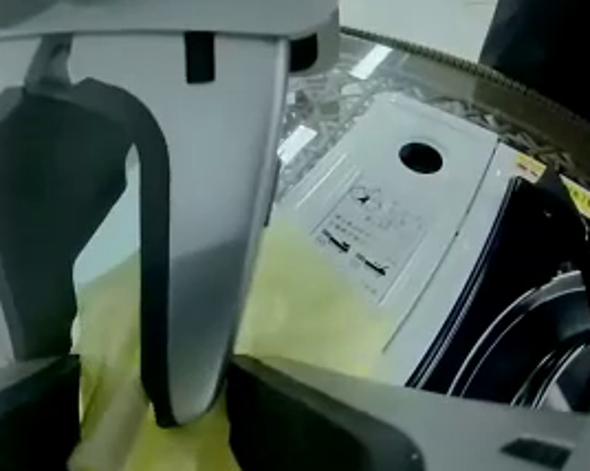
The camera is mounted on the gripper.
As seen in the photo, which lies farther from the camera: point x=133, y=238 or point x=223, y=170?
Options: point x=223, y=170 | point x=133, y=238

point x=133, y=238

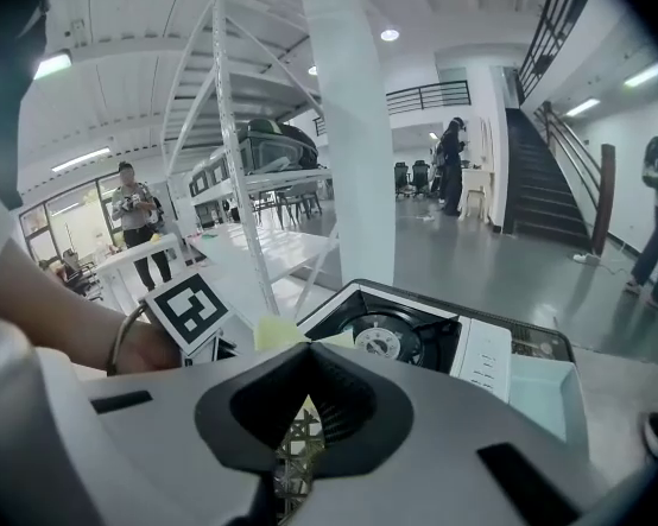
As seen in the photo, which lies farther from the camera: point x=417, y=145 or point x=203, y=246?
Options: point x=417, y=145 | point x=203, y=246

point x=417, y=145

